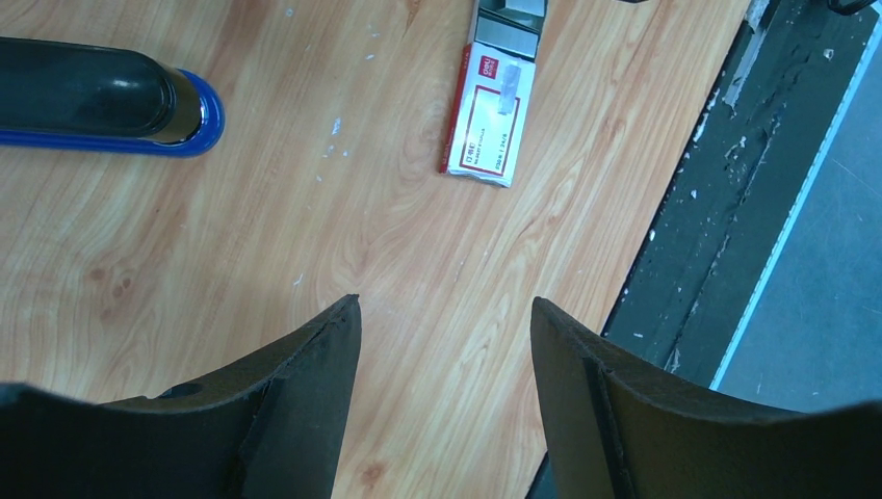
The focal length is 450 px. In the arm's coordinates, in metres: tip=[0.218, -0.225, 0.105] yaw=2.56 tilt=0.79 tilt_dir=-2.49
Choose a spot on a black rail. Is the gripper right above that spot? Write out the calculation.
Black rail: pixel (728, 208)
Going straight down, the gripper lands at: (386, 257)
Offset right in the picture ~ 0.251 m
Offset up in the picture ~ 0.025 m
Picture right, in the arm's axes = (cos(yaw), sin(yaw)) = (cos(2.56), sin(2.56)) = (-0.836, 0.549)
Picture up, in the arm's axes = (-sin(yaw), cos(yaw)) = (-0.549, -0.836)
Move = offset right * picture right + offset up * picture up = 0.251 * (-0.836, 0.549) + 0.025 * (-0.549, -0.836) = (-0.224, 0.117) m
New position = tip + move = (0.218, -0.225) + (-0.224, 0.117) = (-0.006, -0.108) m
Distance to move = sqrt((-0.224)**2 + 0.117**2) = 0.253 m
Lined up (within 0.02 m)? 0.253 >= 0.02, so no
